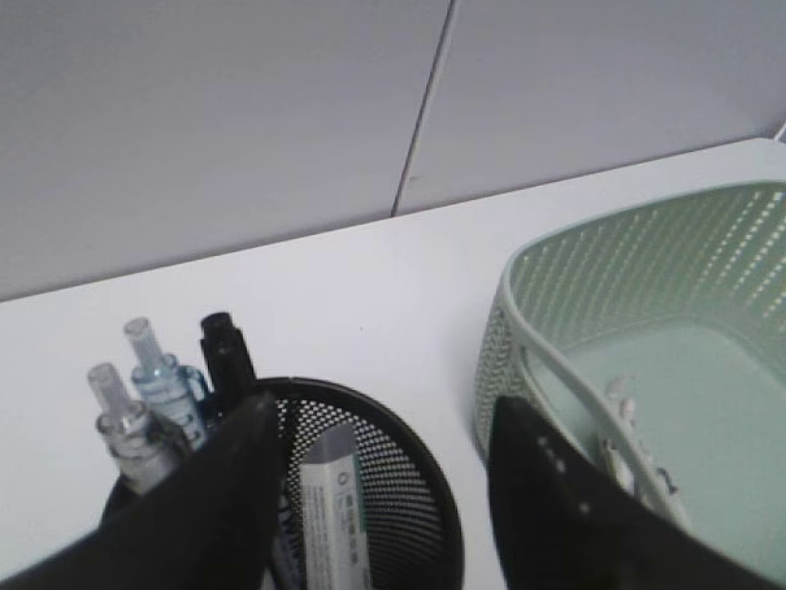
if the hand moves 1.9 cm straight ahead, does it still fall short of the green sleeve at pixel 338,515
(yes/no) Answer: Yes.
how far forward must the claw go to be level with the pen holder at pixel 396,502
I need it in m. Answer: Estimated 0.036 m.
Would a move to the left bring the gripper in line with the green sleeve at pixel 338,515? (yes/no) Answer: Yes.
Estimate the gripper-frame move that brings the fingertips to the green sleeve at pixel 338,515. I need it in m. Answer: It's 0.011 m to the left, 0.047 m down and 0.032 m forward in the gripper's frame.
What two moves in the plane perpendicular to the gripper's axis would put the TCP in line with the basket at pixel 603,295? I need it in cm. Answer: The in-plane displacement from the gripper axis to the basket at pixel 603,295 amounts to 11.0 cm to the right and 5.2 cm down.
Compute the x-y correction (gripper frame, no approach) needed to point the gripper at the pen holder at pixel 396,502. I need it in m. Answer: In the gripper's frame, pointing the fingers straight at the pen holder at pixel 396,502 calls for a shift of 0.004 m to the right and 0.047 m down.
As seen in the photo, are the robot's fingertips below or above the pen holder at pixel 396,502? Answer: In the photo, the robot's fingertips are above the pen holder at pixel 396,502.
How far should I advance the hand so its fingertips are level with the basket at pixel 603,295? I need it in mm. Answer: Close to 186 mm.
